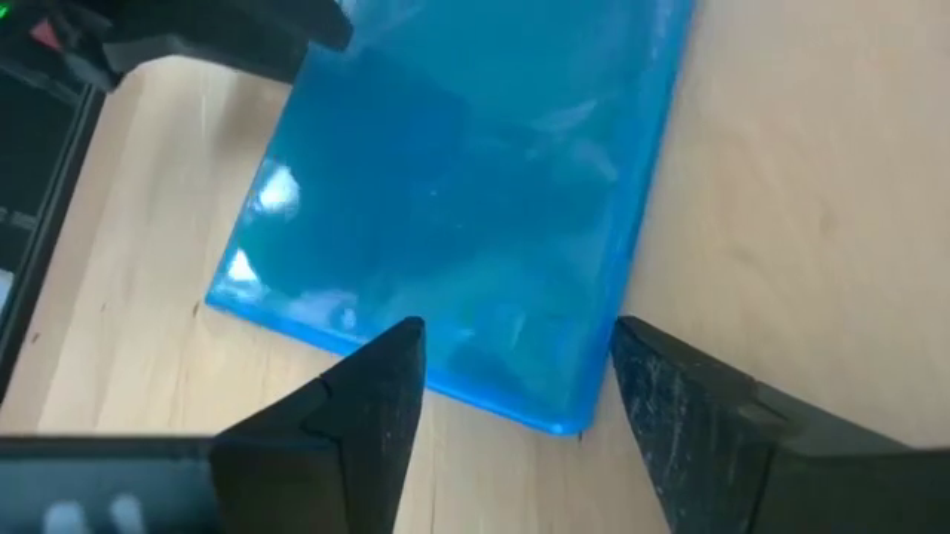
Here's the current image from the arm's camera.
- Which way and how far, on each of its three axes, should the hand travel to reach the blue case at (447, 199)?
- left 1.7 cm, up 2.5 cm, forward 3.6 cm
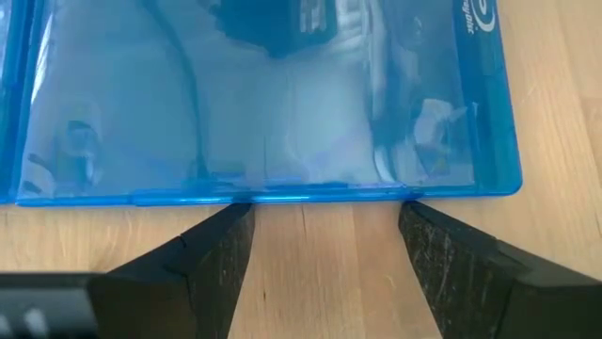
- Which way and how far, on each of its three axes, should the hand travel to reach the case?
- left 5.2 cm, up 4.0 cm, forward 1.5 cm
